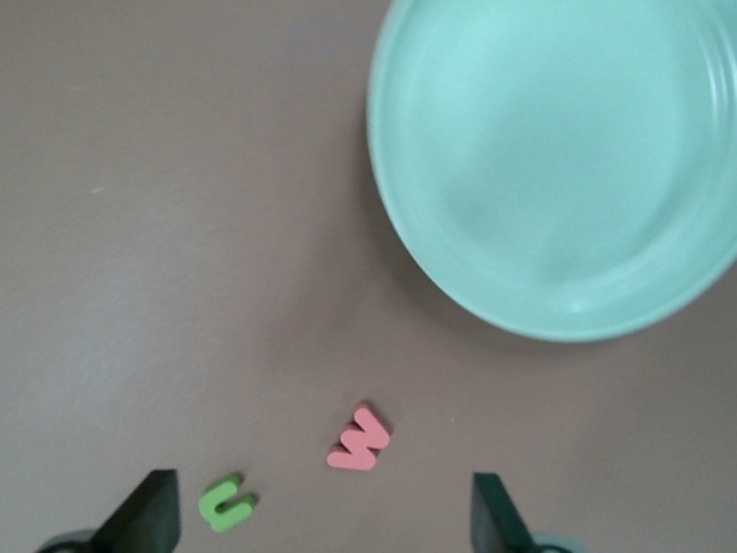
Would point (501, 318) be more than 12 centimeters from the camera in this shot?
yes
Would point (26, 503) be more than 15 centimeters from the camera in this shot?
yes
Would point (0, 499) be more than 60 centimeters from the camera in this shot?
no
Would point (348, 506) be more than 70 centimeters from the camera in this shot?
no
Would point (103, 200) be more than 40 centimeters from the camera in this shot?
no
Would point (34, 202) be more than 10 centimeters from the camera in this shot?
yes
